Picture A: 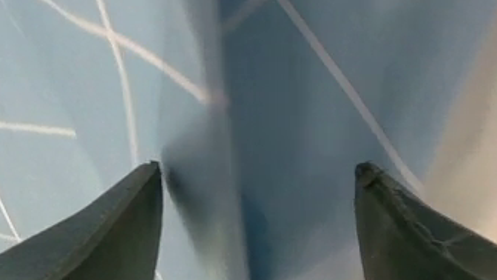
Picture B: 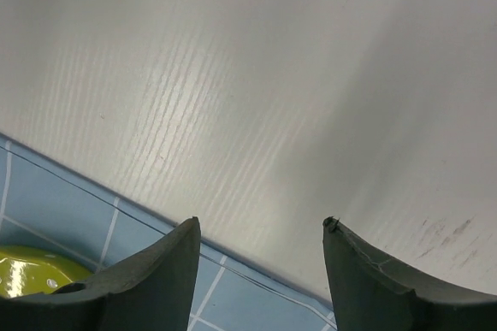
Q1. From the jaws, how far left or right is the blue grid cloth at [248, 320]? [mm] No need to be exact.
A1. 10 mm left

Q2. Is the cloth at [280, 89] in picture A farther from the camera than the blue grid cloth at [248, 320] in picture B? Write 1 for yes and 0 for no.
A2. 0

